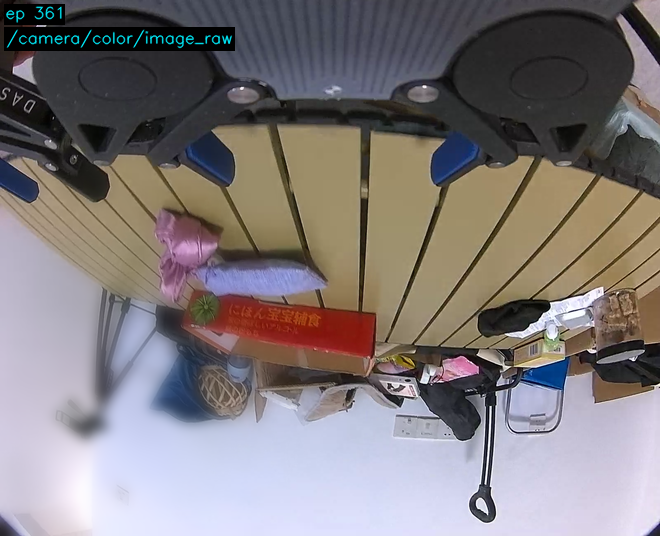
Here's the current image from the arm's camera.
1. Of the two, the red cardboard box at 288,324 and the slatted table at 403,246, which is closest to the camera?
the slatted table
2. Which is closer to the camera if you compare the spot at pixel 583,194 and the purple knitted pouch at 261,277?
the spot at pixel 583,194
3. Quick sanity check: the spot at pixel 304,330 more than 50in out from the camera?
no
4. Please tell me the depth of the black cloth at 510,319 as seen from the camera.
about 15.0in
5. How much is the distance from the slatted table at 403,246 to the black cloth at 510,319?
about 8.8in
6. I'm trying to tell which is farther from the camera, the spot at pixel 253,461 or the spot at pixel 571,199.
the spot at pixel 253,461
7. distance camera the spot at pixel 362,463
about 39.5in
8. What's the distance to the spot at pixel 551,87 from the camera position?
about 1.8in
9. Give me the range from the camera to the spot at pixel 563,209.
about 7.9in
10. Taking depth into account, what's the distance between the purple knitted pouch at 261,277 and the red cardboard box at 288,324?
about 6.9in
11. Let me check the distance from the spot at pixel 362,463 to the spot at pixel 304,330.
about 34.6in
